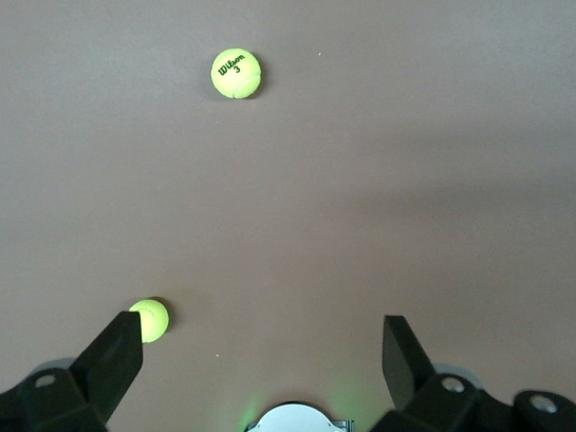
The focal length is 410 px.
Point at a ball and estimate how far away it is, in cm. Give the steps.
Pixel: (237, 72)
Edges: (211, 73), (260, 73)
Span in the image = 260 − 211 = 49 px
Actual span ≈ 6.6 cm
Depth = focal length × actual span ÷ span in the image = 410 × 6.6 ÷ 49 = 55.2 cm
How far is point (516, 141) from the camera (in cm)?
61.9
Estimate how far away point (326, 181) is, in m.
0.642
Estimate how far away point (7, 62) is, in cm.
61.6
